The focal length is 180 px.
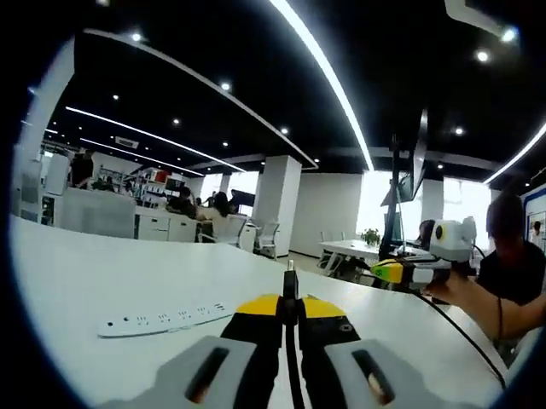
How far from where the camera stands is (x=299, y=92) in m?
2.428

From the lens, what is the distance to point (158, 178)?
14.734 feet

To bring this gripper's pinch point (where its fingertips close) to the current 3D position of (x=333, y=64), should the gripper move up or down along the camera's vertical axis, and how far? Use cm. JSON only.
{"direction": "up", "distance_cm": 190.2}

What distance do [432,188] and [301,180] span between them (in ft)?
13.169

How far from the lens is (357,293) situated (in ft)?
1.680

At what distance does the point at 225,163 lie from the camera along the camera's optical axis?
18.215 feet

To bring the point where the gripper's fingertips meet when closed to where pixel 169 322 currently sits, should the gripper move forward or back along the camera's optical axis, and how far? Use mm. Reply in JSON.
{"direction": "forward", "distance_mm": 81}

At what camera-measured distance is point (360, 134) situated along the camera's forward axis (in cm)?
259.4

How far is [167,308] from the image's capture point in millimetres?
246

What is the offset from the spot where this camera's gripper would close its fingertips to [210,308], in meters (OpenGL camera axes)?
(-0.153, -0.151, -0.175)

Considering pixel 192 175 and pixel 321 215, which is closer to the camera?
pixel 321 215

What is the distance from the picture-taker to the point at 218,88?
2.023 meters

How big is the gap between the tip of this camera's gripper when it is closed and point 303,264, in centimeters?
417.7

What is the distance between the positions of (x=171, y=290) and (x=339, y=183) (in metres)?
5.177

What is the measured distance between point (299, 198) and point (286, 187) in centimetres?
136.3

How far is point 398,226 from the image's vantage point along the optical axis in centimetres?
128.8

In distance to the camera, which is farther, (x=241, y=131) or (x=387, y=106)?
(x=241, y=131)

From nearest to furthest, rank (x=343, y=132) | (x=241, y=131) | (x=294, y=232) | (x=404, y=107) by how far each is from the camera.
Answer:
1. (x=404, y=107)
2. (x=343, y=132)
3. (x=241, y=131)
4. (x=294, y=232)

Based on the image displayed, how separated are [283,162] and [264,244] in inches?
85.77

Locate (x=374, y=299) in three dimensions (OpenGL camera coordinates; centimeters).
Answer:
(27.0, -28.0, -46.0)

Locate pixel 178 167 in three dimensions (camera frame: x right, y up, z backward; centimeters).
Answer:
(-385.0, 148.6, -543.7)

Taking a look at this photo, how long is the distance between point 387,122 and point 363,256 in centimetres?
236.7

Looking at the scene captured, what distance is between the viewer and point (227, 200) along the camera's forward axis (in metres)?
2.299

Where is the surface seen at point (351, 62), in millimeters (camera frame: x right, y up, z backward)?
(805, 1823, -1568)

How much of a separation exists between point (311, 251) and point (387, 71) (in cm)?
474.3

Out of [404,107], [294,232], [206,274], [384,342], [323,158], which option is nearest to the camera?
[384,342]

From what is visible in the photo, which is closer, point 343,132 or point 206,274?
point 206,274
